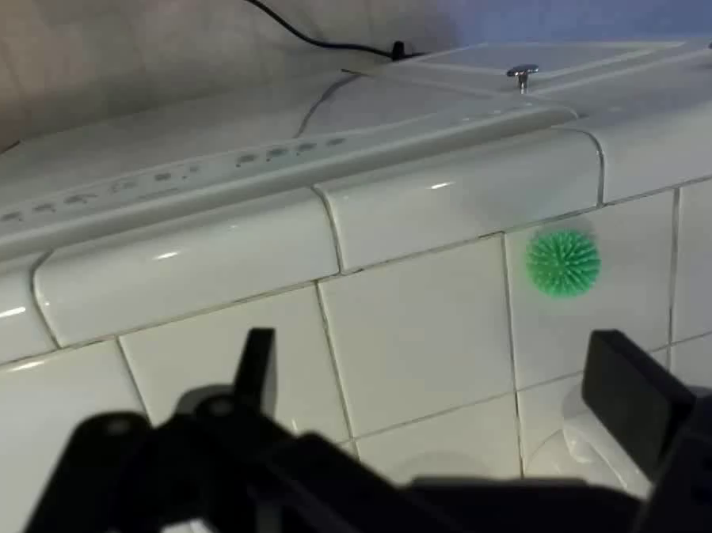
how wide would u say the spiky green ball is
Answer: 3.8 centimeters
